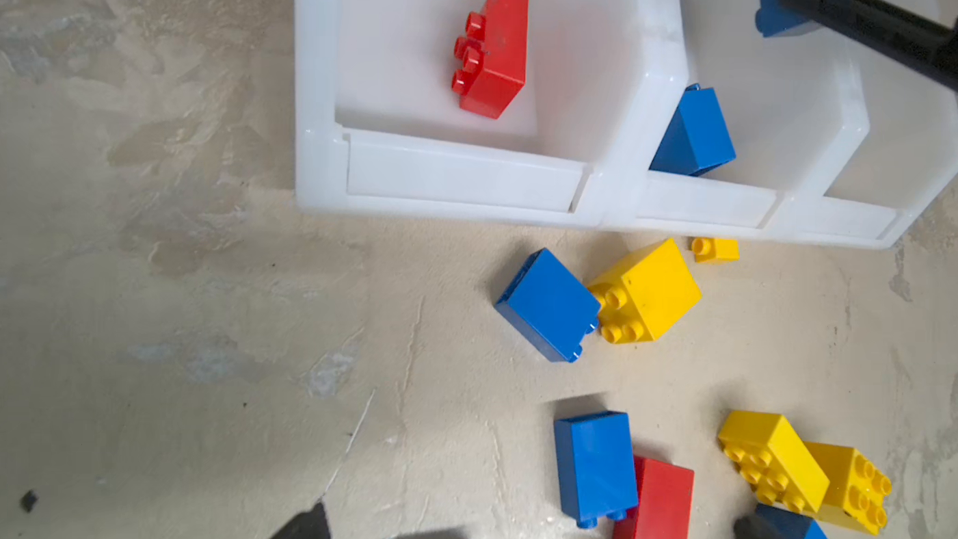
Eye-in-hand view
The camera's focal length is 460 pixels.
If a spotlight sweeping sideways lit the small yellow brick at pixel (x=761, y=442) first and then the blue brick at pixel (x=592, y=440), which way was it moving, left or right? Left
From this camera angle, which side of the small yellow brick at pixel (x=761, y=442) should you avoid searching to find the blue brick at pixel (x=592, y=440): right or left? Right
